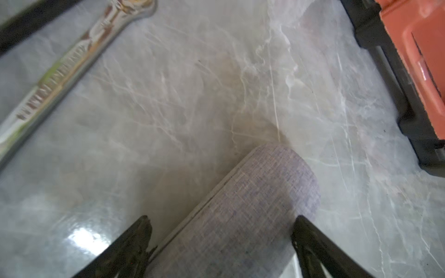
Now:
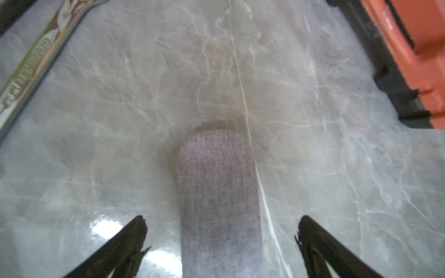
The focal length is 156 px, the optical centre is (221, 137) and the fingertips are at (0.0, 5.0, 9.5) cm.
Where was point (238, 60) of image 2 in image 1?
[274, 91]
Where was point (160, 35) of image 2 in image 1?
[200, 57]
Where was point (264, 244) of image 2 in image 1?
out of view
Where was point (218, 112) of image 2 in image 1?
[251, 144]
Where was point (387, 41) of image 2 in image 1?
[419, 89]
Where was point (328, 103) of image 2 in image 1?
[356, 143]
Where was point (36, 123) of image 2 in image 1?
[53, 141]
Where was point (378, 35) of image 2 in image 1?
[410, 82]
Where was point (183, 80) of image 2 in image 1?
[219, 106]
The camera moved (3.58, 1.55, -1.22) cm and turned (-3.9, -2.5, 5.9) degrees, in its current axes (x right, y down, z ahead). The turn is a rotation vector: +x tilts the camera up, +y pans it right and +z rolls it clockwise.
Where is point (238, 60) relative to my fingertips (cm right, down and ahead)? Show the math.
In image 1: (274, 91)
Lens distortion: small
With the camera's turn undone = (274, 91) rotated by (3.9, 2.5, -5.9) degrees = (277, 73)
Shift in x = 277 - 238 = 39 px
Pixels from centre = 277 - 221 = 56 px
Depth = (focal length * move right - pixels from centre * move ahead) / shift = (156 * 3.58 - 56 * (-1.22)) / 39 = (558.48 - (-68.32)) / 39 = 626.8 / 39 = 16.1 cm
Right of the camera: about 1.7 cm
Down from the camera: about -7.4 cm
From the fingertips = (right, down, depth) - fingertips = (1.7, -7.4, 16.1) - (0.0, 5.0, 9.5) = (1.7, -12.4, 6.6) cm
Between the fingers? no
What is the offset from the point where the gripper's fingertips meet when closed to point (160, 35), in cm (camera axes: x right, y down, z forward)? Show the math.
In image 1: (200, 57)
Lens distortion: small
With the camera's turn undone = (200, 57) rotated by (3.9, 2.5, -5.9) degrees = (197, 46)
Shift in x = 197 - 160 = 37 px
Pixels from centre = 197 - 221 = -24 px
Depth = (focal length * move right - pixels from centre * move ahead) / shift = (156 * 3.58 - (-24) * (-1.22)) / 37 = (558.48 - 29.28) / 37 = 529.2 / 37 = 14.3 cm
Right of the camera: about -5.6 cm
Down from the camera: about -8.8 cm
From the fingertips = (right, down, depth) - fingertips = (-5.6, -8.8, 14.3) - (0.0, 5.0, 9.5) = (-5.6, -13.8, 4.8) cm
Between the fingers? no
